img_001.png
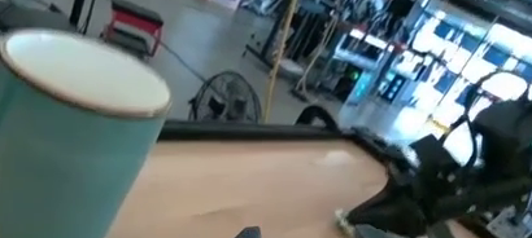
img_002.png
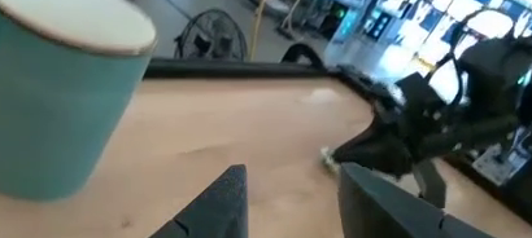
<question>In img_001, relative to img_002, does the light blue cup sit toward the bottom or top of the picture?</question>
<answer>bottom</answer>
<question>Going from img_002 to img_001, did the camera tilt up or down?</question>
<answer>up</answer>
